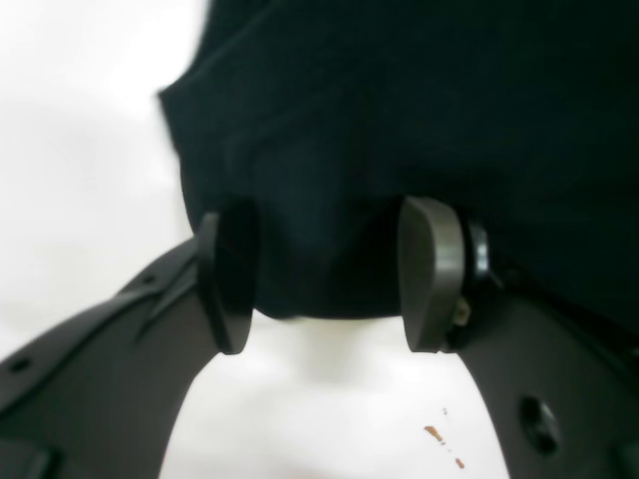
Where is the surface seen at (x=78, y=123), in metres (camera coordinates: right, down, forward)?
(-0.108, -0.052, 0.168)

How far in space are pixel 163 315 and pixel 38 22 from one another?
0.17m

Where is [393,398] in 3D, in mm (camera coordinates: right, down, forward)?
(32, 69, 155)

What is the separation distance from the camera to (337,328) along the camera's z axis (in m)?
0.15

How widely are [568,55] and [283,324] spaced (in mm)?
151

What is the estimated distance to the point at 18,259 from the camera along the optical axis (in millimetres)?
191

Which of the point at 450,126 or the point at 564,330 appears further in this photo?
the point at 450,126

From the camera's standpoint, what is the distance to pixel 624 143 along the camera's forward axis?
0.12 metres

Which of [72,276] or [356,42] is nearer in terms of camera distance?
[356,42]

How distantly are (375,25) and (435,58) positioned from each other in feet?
0.07

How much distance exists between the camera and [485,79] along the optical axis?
0.12m

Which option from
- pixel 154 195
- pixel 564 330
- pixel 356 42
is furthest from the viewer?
pixel 154 195

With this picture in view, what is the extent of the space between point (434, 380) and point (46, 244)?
7.69 inches

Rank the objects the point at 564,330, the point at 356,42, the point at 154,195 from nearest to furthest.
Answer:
the point at 564,330
the point at 356,42
the point at 154,195

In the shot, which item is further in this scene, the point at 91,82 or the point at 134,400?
the point at 91,82

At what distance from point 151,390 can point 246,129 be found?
3.70 inches

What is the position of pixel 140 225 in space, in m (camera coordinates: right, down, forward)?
(-0.082, -0.007, 0.170)

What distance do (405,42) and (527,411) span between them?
0.369 feet

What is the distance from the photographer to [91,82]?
162 millimetres

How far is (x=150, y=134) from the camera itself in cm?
16.1

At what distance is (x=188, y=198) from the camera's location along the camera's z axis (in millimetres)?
160

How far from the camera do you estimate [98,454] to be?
6.2 cm

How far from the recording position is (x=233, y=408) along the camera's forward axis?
0.18 metres
